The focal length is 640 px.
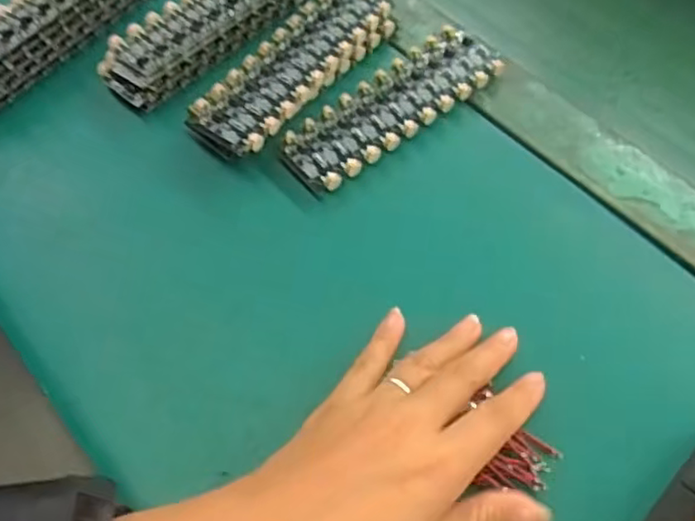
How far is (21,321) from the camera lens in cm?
34.6

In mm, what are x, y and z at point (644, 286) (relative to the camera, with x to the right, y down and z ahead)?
(169, 15, 367)

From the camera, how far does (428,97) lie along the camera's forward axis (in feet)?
1.367

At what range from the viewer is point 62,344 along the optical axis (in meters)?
0.340

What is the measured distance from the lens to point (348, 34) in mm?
431

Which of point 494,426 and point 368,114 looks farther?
point 368,114

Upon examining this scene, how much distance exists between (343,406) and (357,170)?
15.5 cm

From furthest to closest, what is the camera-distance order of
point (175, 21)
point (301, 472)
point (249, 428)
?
point (175, 21) → point (249, 428) → point (301, 472)

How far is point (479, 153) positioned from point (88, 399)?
26.6 centimetres

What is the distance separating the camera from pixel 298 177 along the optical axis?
15.41 inches

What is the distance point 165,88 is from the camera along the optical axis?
1.395 feet

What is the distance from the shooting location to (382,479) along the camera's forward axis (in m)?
0.260

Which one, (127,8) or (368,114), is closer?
(368,114)

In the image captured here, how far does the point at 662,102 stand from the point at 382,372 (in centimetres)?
28.6

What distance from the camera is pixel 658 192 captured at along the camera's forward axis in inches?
15.18

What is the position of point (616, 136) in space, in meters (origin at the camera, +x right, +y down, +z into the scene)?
(0.171, -0.079, 0.409)

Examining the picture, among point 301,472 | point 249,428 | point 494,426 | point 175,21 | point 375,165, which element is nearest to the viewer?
point 301,472

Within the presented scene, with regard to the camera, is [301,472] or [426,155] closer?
[301,472]

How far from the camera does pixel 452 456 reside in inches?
10.73

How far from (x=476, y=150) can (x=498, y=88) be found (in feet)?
0.183

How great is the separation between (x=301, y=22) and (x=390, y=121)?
98 millimetres

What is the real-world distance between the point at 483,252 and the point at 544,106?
0.112m

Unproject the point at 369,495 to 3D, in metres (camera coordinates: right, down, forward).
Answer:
(0.009, 0.093, 0.256)
